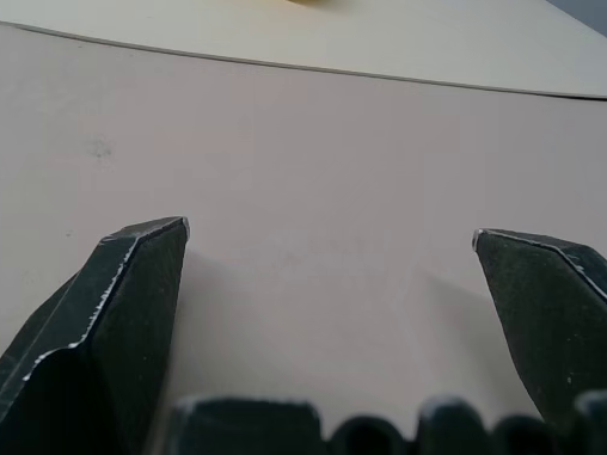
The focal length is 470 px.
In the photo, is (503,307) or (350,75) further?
(350,75)

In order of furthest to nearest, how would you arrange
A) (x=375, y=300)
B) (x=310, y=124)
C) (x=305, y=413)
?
(x=310, y=124), (x=375, y=300), (x=305, y=413)

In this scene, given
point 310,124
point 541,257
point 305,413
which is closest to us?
point 305,413

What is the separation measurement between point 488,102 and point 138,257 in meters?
0.196

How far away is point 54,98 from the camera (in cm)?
14.8

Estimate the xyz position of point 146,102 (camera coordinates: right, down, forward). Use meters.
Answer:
(-0.052, -0.042, 0.156)

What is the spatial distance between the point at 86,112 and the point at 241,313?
0.286ft

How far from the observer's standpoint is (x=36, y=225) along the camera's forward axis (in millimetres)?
110

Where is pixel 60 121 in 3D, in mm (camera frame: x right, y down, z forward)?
(-73, -32, 140)

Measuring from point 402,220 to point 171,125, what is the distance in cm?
7.8

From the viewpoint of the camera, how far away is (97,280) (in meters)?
0.066

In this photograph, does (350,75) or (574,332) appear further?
(350,75)

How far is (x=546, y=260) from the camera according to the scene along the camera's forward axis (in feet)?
0.251

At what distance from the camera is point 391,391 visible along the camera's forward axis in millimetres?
98

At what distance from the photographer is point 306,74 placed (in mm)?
198

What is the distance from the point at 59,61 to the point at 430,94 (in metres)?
0.152

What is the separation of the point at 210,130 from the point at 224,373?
88mm

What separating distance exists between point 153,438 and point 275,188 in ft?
0.257

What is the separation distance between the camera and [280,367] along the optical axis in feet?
0.318

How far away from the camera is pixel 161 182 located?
0.129 m

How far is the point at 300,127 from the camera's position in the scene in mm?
165

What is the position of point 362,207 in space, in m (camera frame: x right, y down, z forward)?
(0.018, -0.006, 0.140)
